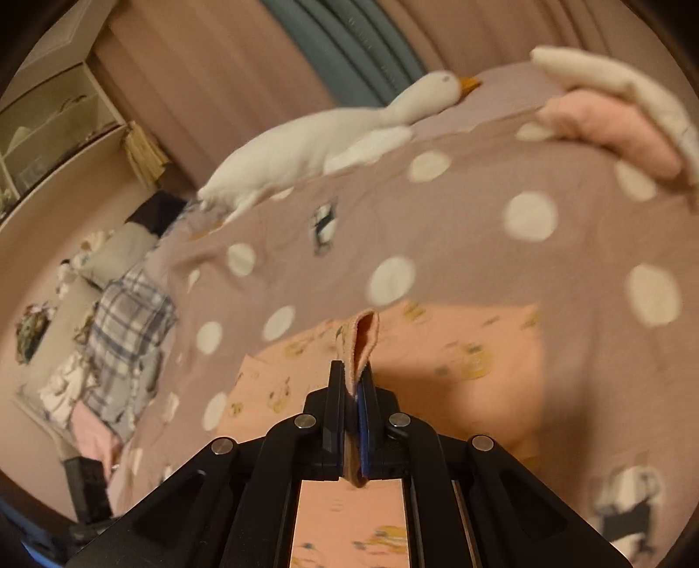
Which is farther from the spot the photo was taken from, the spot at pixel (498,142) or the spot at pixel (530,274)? The spot at pixel (498,142).
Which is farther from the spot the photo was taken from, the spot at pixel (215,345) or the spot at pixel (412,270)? The spot at pixel (215,345).
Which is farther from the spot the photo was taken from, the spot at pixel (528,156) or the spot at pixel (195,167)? The spot at pixel (195,167).
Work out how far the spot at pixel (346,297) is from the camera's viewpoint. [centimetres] Approximately 40.4 cm.
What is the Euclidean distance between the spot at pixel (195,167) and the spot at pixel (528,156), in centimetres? Approximately 162.9 cm.
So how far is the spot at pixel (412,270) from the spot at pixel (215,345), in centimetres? Approximately 42.9 cm.
